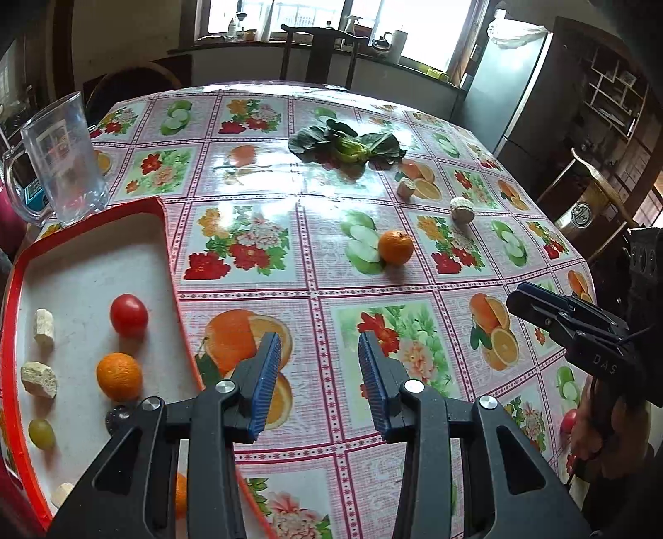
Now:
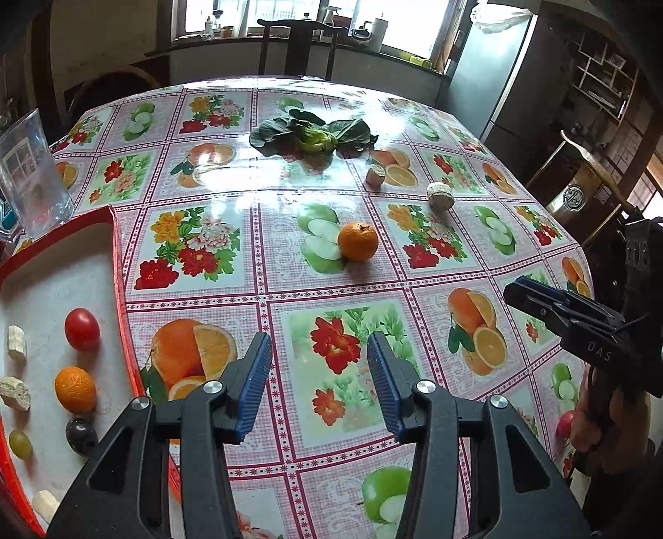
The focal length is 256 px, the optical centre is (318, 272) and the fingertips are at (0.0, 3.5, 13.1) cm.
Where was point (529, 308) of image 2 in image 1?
[534, 317]
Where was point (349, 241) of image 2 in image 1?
[389, 246]
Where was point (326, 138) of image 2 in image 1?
[362, 150]
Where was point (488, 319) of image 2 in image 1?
[503, 322]
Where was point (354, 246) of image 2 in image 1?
[393, 251]
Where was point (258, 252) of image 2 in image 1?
[307, 252]
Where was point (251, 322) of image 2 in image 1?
[304, 315]
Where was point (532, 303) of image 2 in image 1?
[537, 312]
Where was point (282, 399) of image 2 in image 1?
[333, 385]
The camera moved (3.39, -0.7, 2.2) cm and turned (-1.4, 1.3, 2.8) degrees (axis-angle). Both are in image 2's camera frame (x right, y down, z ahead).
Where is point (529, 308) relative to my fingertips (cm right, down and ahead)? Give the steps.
Same point in image 1: (534, 317)
Lens distortion: too large to triangulate
Estimated depth ~ 13.9 cm
Right of the camera ~ 15.5 cm
Down from the camera ~ 2.7 cm
Offset = (right, down, depth) - fingertips = (15.5, 2.7, 13.9) - (0.0, 3.5, 13.1) = (15.5, -0.8, 0.8) cm
If I closed now, would that point be between the fingertips? no
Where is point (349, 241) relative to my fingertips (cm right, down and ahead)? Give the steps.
Same point in image 1: (389, 246)
Lens distortion: too large to triangulate
Estimated depth ~ 21.0 cm
Right of the camera = (x - centre x) * depth / focal length = (349 - 318) * 21.0 / 256 = 2.5 cm
Down from the camera = (y - centre y) * depth / focal length = (241 - 272) * 21.0 / 256 = -2.5 cm
Offset = (right, down, depth) - fingertips = (2.5, -2.5, 21.0) - (0.0, 3.5, 13.1) = (2.5, -6.0, 7.9) cm
If I closed now, would that point be between the fingertips? no
